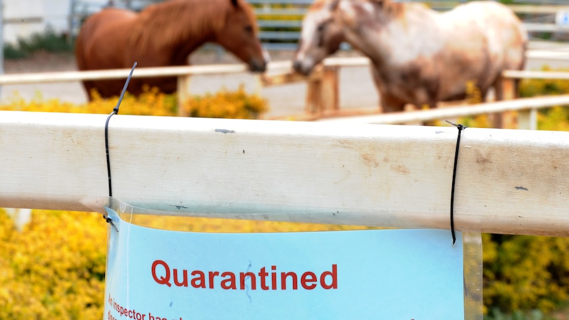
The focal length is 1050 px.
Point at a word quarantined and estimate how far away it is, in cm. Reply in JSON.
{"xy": [244, 278], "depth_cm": 80.8}
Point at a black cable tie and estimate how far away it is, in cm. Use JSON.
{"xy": [106, 129], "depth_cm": 82.4}
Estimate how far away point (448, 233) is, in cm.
81.4
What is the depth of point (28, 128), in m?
0.83
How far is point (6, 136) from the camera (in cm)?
83.2
